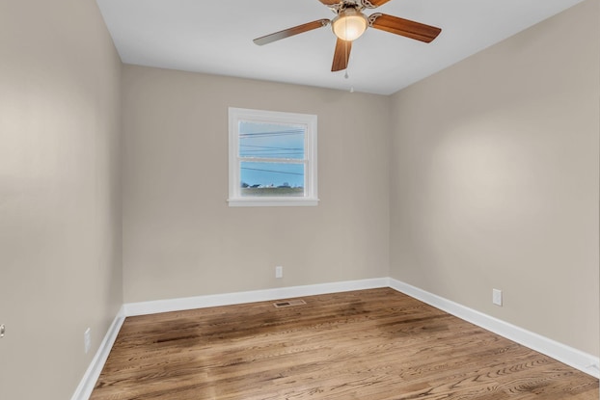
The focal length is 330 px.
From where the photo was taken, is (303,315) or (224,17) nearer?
(224,17)

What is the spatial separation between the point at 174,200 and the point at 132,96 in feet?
3.67

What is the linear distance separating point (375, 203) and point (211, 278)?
88.4 inches

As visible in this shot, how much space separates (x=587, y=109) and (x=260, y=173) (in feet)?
9.69

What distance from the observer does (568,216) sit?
93.4 inches

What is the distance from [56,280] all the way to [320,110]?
325 centimetres

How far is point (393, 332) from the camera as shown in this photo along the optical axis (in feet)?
9.70

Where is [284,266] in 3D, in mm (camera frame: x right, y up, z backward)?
(-189, -789, -3923)

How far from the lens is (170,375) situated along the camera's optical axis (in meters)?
2.25

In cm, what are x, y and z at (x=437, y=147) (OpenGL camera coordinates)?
(149, 56, -357)

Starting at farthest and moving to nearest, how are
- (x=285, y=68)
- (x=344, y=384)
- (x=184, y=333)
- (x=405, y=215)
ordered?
(x=405, y=215) → (x=285, y=68) → (x=184, y=333) → (x=344, y=384)

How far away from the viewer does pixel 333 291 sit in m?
4.12

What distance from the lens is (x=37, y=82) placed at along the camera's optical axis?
1.32 meters

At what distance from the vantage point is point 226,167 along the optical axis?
3.67 m

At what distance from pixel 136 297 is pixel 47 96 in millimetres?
2503

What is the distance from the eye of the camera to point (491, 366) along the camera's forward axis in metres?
2.36

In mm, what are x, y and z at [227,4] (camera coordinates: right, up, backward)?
(-512, 1375, -2314)

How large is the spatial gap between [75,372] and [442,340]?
2612 millimetres

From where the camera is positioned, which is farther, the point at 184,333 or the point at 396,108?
the point at 396,108

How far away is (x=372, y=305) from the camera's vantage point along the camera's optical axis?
3.68m

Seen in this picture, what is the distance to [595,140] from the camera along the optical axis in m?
2.20

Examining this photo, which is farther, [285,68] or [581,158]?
[285,68]

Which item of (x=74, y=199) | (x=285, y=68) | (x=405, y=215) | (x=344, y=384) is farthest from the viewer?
(x=405, y=215)
